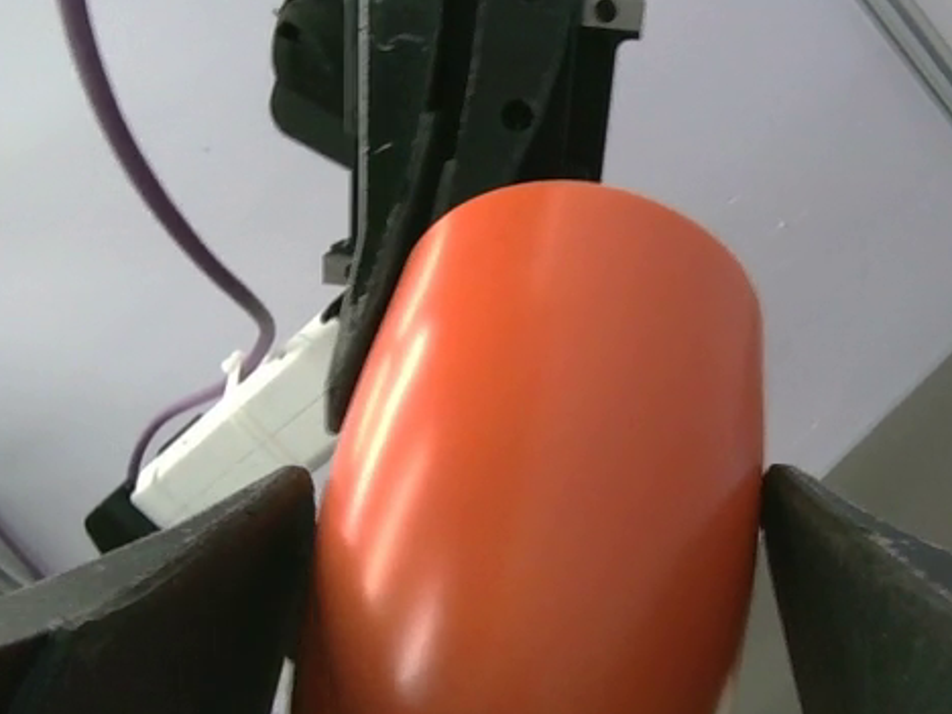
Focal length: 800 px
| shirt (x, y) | not in the image |
